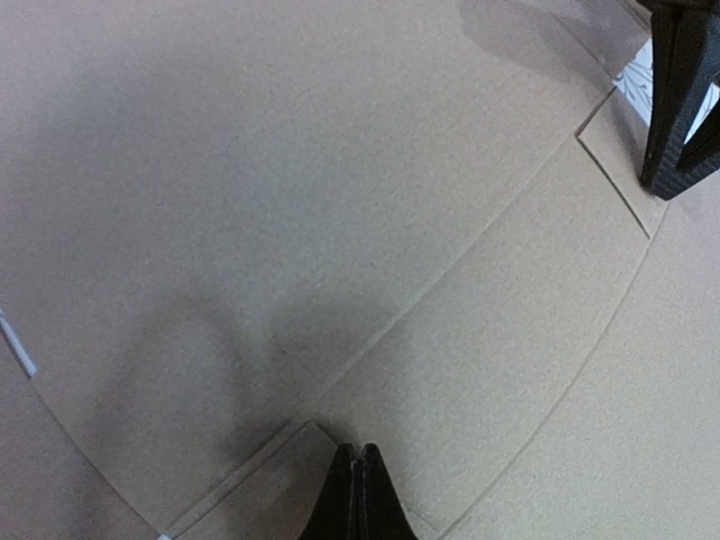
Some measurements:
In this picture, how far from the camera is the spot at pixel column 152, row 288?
0.096 m
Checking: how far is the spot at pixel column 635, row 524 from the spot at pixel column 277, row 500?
0.152 m
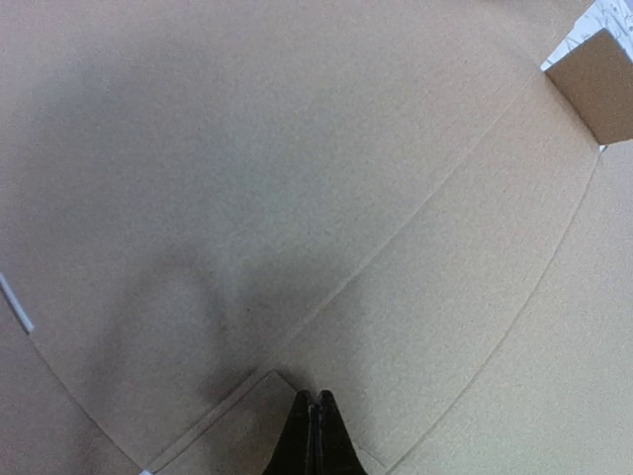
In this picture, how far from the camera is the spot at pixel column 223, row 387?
0.093 m
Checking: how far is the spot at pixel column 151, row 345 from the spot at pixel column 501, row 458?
0.141 m
